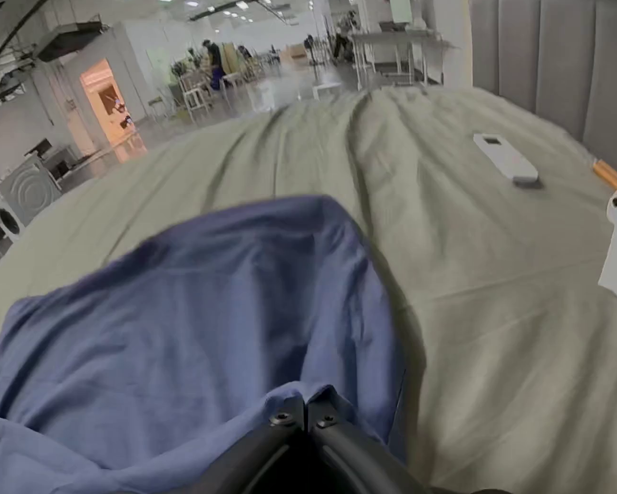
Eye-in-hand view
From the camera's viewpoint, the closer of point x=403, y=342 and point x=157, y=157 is point x=403, y=342.
